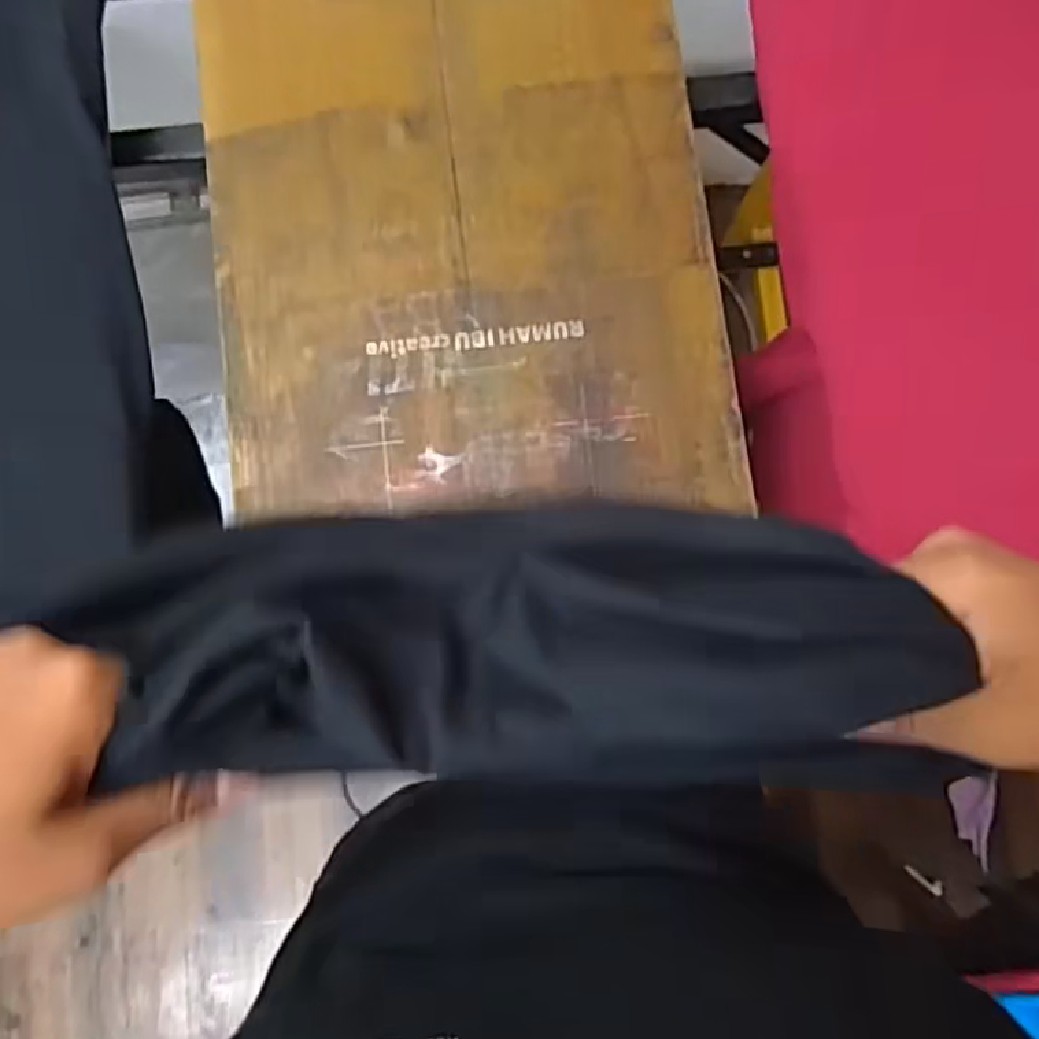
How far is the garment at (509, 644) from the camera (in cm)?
30.6
